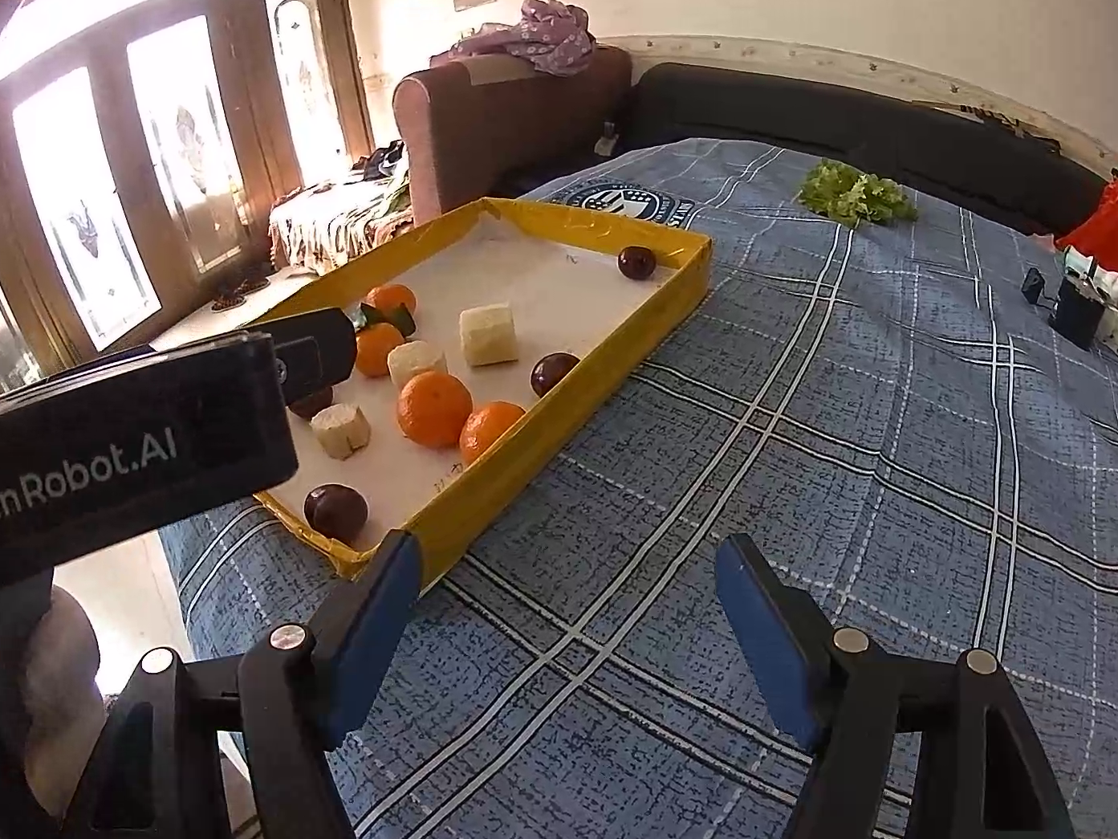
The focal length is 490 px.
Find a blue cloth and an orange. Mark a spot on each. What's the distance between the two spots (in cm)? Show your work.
Blue cloth: pixel (865, 401), depth ≈ 25.3 cm
Orange: pixel (433, 405), depth ≈ 23.1 cm
Difference across the image ≈ 24.0 cm
Depth difference = 25.3 − 23.1 = 2.2 cm
Total distance = √(difference across the image² + depth difference²) = √(24.0² + 2.2²) = 24.1 cm
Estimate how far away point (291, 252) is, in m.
2.255
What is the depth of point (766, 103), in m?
1.292
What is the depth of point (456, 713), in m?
0.148
